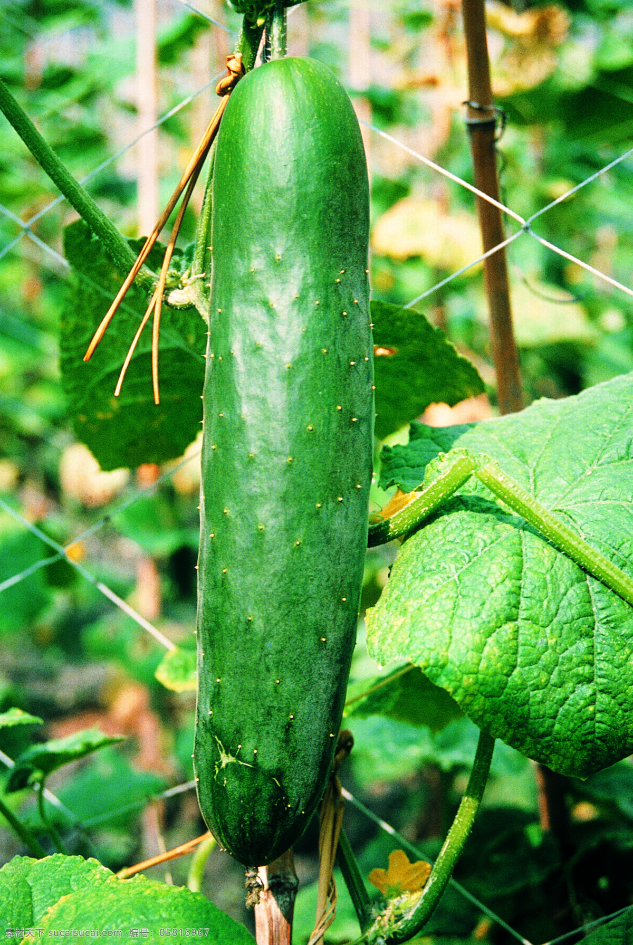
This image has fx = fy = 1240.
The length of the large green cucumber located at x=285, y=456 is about 24.5 centimeters.
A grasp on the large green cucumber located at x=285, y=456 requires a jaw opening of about 5.0 centimeters.
